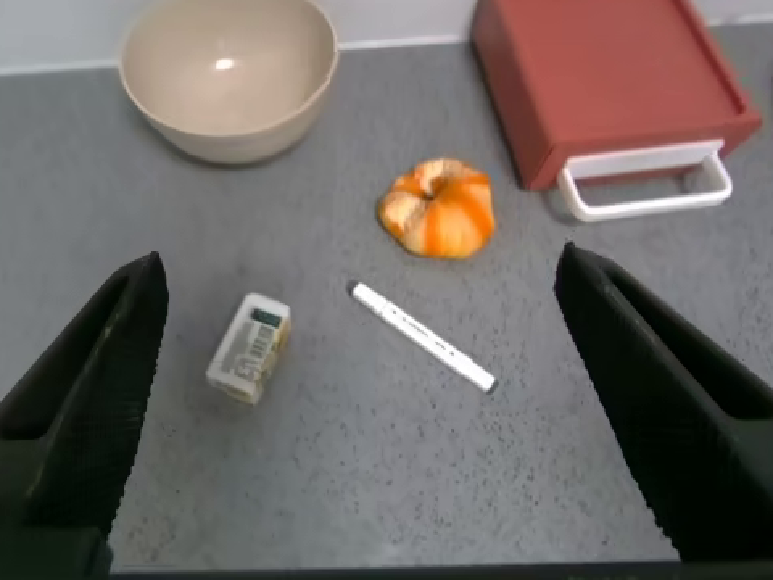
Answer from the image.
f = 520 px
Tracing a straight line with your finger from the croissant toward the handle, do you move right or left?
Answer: right
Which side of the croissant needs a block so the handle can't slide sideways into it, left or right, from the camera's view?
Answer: right
